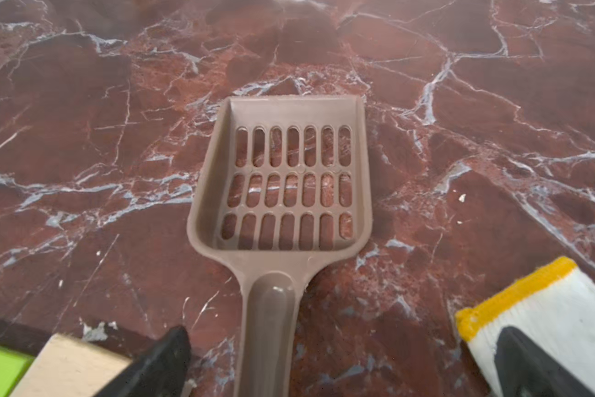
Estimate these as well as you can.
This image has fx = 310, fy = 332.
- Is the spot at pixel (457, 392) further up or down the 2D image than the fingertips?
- down
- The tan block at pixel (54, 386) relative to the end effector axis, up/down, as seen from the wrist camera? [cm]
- 3.6 centimeters down
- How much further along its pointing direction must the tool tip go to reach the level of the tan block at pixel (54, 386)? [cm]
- 0.6 centimeters
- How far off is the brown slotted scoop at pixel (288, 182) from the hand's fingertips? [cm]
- 10.6 centimeters
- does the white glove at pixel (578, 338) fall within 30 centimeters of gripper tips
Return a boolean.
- true
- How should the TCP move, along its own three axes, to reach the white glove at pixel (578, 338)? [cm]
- 10.2 centimeters right / 3.6 centimeters down / 2.6 centimeters forward
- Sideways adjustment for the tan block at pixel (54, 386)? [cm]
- 11.1 centimeters left
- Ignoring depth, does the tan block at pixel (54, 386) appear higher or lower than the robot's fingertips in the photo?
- lower
